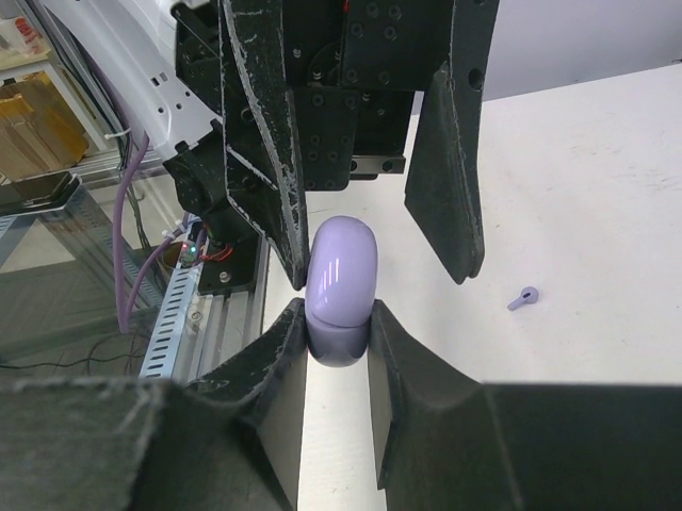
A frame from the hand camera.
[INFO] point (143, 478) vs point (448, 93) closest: point (143, 478)
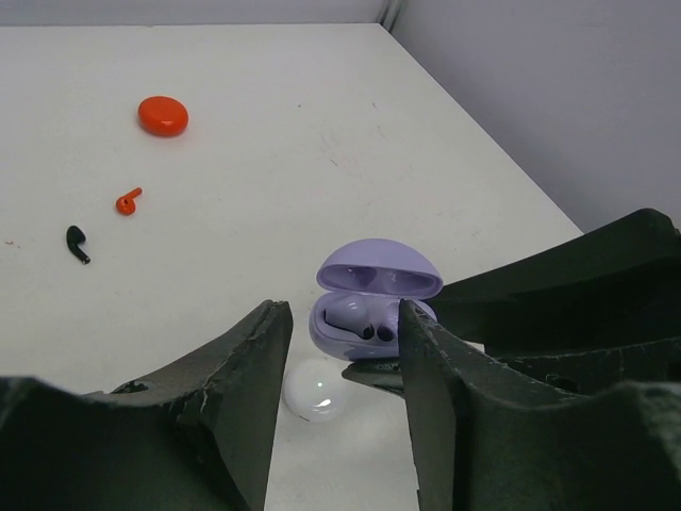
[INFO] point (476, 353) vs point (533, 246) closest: point (476, 353)
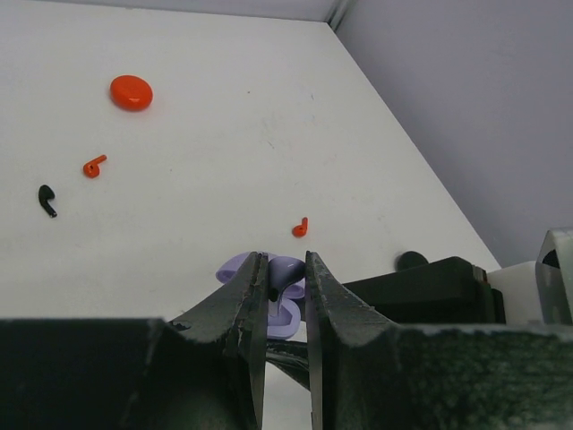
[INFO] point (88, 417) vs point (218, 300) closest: point (88, 417)
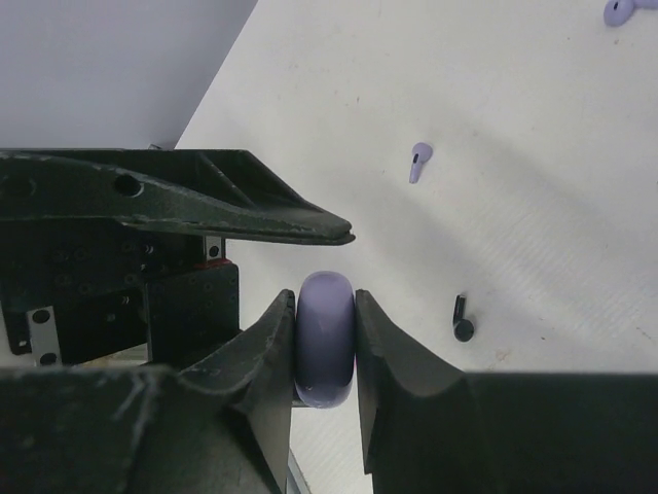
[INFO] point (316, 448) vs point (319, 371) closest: point (319, 371)
